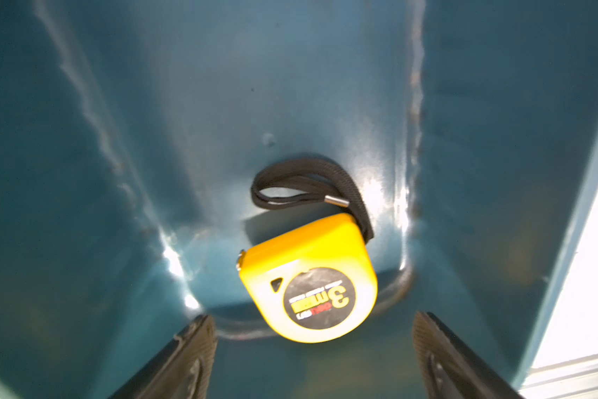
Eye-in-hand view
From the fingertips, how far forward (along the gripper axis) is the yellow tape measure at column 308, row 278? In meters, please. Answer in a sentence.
In the pointing direction, the distance still to close between the jaws and the yellow tape measure at column 308, row 278 is 0.015 m.
